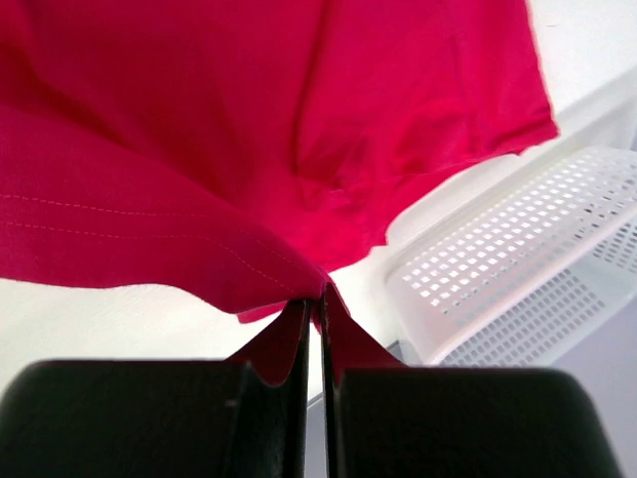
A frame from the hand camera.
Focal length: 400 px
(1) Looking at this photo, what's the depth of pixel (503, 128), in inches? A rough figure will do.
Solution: 12 inches
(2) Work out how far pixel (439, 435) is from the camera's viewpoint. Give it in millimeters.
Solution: 30 millimeters
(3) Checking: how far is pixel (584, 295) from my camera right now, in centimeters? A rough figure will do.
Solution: 52 centimeters
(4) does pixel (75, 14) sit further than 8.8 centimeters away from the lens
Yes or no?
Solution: yes
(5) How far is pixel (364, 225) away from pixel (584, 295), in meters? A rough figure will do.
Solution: 0.40 meters
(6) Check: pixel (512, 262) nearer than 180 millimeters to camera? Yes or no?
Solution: no
